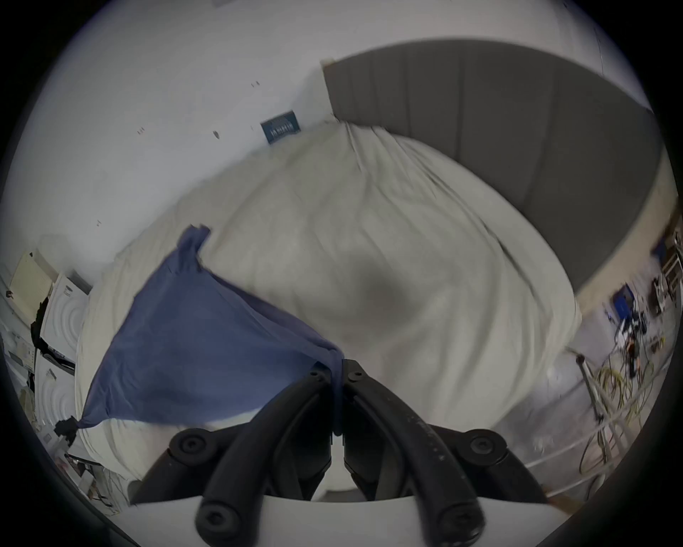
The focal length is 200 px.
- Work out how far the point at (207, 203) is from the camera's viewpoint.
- 56.2 cm.
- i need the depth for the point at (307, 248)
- 32.7 cm.
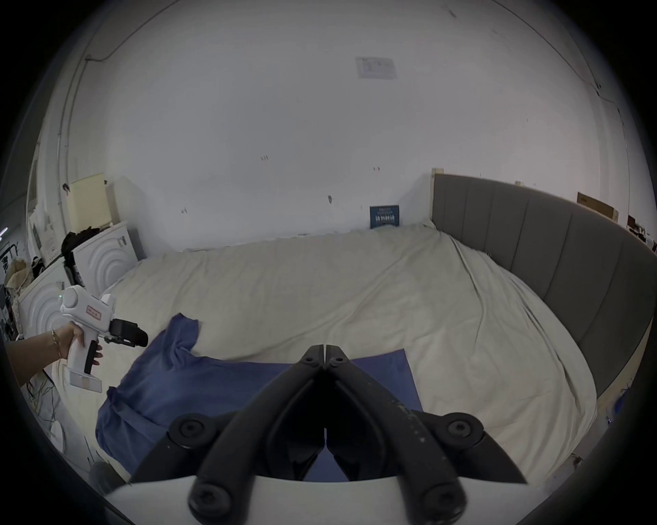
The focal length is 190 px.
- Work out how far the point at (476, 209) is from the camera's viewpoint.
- 57.1 cm.
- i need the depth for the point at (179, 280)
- 66.6 cm.
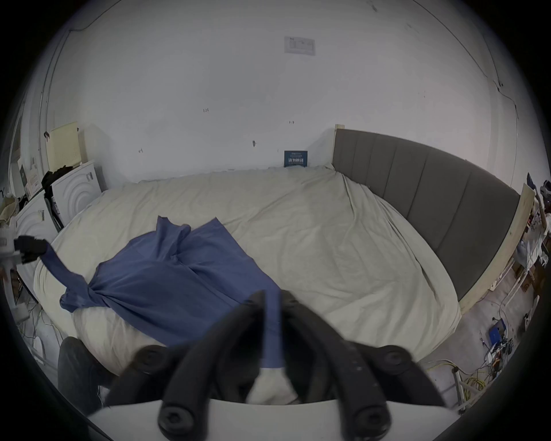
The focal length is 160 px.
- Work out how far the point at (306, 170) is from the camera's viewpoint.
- 101.7 cm.
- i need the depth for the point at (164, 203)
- 63.4 cm.
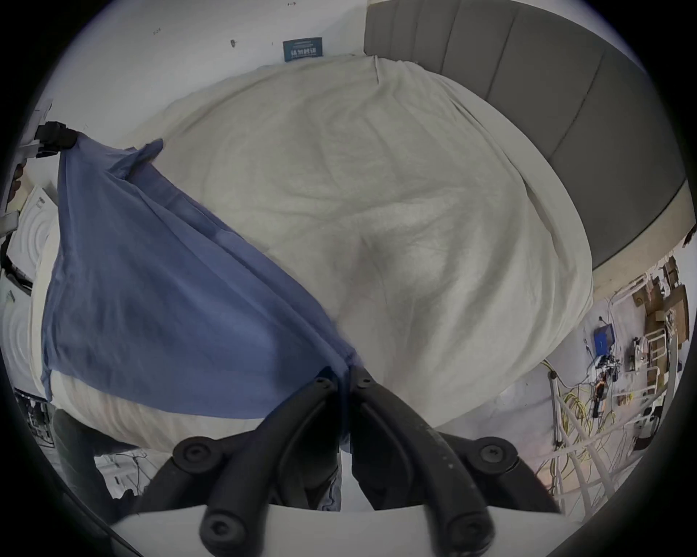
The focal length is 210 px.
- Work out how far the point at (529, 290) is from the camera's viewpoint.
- 13.3 cm.
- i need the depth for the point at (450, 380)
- 11.3 cm.
